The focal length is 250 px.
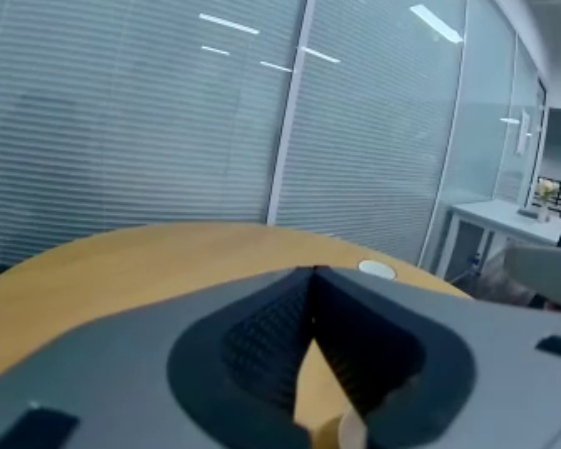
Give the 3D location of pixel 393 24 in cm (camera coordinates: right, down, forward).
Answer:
(47.1, -81.7, 76.0)

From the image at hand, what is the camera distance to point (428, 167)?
120.6cm

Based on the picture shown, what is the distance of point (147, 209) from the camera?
2.385 feet

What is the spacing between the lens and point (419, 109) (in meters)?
1.012

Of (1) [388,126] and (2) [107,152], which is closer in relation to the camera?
(2) [107,152]

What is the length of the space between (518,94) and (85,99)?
10.018ft

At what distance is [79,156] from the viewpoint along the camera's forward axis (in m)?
0.586

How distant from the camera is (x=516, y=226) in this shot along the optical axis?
1.137 meters

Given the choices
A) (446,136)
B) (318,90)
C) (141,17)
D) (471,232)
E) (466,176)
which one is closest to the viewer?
(141,17)

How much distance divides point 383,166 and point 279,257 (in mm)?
688

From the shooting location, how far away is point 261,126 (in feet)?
2.482

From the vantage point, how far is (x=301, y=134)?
2.679 feet

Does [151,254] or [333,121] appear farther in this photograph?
[333,121]

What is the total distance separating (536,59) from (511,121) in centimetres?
114.5

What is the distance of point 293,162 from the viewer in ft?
2.788

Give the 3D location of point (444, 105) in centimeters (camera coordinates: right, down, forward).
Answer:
(90.0, -60.2, 108.7)

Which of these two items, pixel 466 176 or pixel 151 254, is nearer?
pixel 151 254

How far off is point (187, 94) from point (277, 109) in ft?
0.944

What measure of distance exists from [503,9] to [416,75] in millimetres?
1449

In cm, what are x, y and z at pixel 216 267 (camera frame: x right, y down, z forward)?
(-14.1, 9.8, 57.0)

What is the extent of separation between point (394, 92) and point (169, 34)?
90.4cm

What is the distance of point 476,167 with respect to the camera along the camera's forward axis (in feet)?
4.891

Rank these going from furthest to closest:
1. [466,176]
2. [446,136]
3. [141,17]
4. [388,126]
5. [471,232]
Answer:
[471,232] → [466,176] → [446,136] → [388,126] → [141,17]
